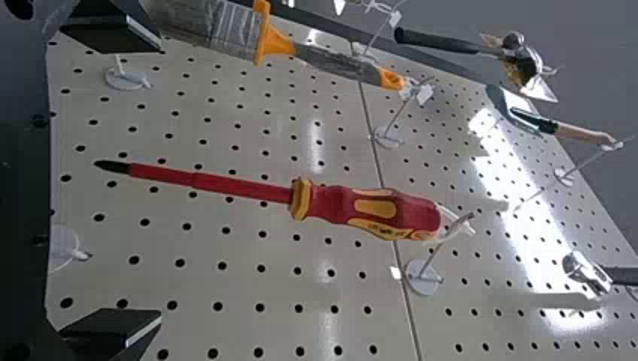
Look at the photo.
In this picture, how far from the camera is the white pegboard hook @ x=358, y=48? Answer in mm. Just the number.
514

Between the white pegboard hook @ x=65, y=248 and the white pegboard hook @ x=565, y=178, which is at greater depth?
white pegboard hook @ x=565, y=178

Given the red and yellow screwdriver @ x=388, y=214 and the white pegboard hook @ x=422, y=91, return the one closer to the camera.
red and yellow screwdriver

